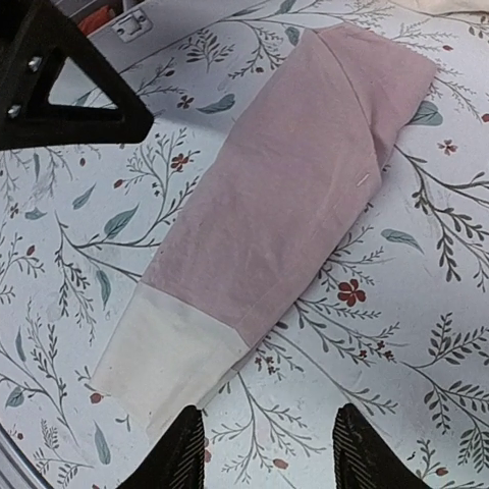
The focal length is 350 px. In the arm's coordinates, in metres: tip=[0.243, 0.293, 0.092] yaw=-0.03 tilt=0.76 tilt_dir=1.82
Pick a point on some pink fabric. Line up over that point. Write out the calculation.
Pink fabric: pixel (294, 173)
Going straight down, the gripper lands at: (307, 385)
Gap right in the picture ≈ 0.001 m
Gap up in the picture ≈ 0.113 m
Picture right, in the arm's axes = (cos(yaw), sin(yaw)) = (cos(-0.03), sin(-0.03)) = (1.000, -0.030)
Picture up, in the arm's axes = (-sin(yaw), cos(yaw)) = (0.030, 1.000)
Move = gap right * picture right + gap up * picture up = 0.001 * (1.000, -0.030) + 0.113 * (0.030, 1.000) = (0.004, 0.113) m
Target = tip + move = (0.243, 0.293) + (0.004, 0.113) = (0.247, 0.406) m
Length of the move = sqrt(0.004^2 + 0.113^2) = 0.113 m
Lined up before moving (within 0.02 m)? 0.113 >= 0.02, so no
